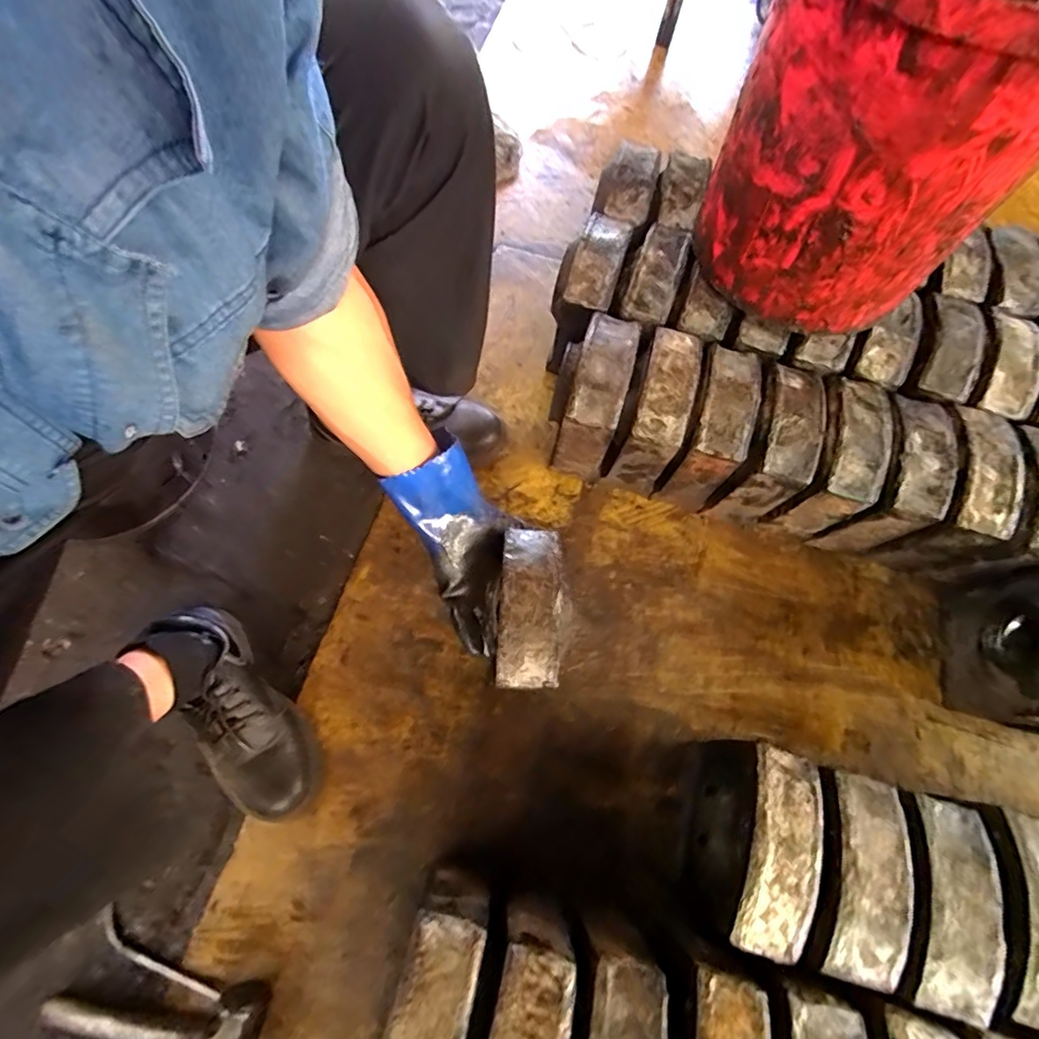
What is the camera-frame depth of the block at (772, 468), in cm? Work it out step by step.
Opposite edges: (818, 375), (744, 522)
Actual size across the view ~ 21.4 cm
Size in the image = sqrt((818 - 744)**2 + (522 - 375)**2) = 165 px
Focal length ~ 520 px
Distance = focal length * actual size / size in the image = 520 * 21.4 / 165 = 67.4 cm
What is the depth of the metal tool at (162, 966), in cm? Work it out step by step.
Opposite edges: (102, 913), (217, 1003)
Actual size across the view ~ 15.5 cm
Size in the image = sqrt((217 - 102)**2 + (1003 - 913)**2) = 146 px
Distance = focal length * actual size / size in the image = 520 * 15.5 / 146 = 55.2 cm
